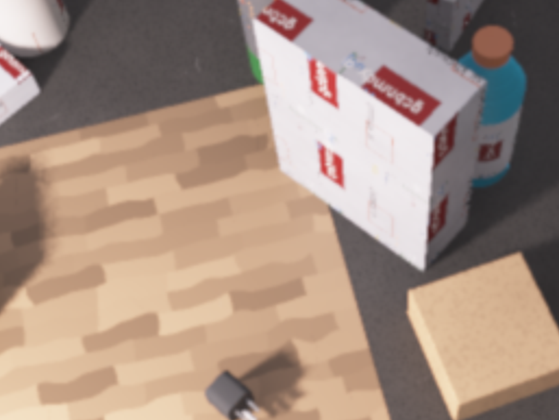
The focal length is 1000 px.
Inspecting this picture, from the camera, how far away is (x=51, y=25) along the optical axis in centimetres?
99.7

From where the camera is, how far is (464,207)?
84.7 cm

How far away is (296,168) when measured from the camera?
0.898 m

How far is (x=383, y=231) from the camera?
86.1cm

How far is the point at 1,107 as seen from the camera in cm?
97.3

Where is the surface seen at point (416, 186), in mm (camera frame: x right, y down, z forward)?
(103, -18, 753)

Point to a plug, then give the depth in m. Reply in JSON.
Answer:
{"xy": [231, 399], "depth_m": 0.788}

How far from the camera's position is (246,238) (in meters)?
0.897

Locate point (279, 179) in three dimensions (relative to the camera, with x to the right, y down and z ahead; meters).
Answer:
(0.000, -0.027, 0.923)

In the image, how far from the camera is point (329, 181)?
0.867 meters

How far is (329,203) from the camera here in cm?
90.3
